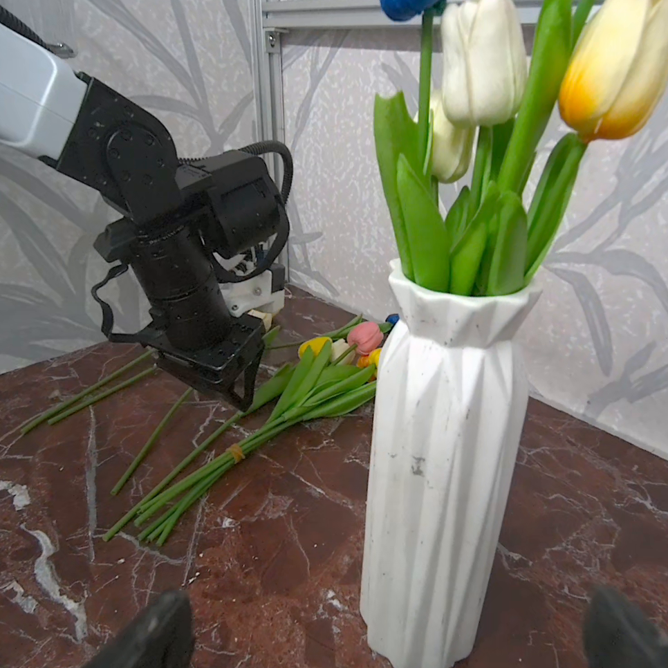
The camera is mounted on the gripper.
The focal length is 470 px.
Operator: If the arm picks up the white ribbed vase and sets it down on the yellow tulip near (618, 71), is its sideways motion in the image leftward?
Robot: no
Operator: With x increasing rightward, is the step dx from the image centre to the white tulip near (485, 59) positive?
Robot: yes
Operator: Seen through the front of a slide of this image, which side holds the white tulip near (485, 59), left or right?
Robot: right
Operator: Seen from the wrist camera, should the robot steer its gripper right or left to approach the yellow tulip near (618, 71)?
Robot: right
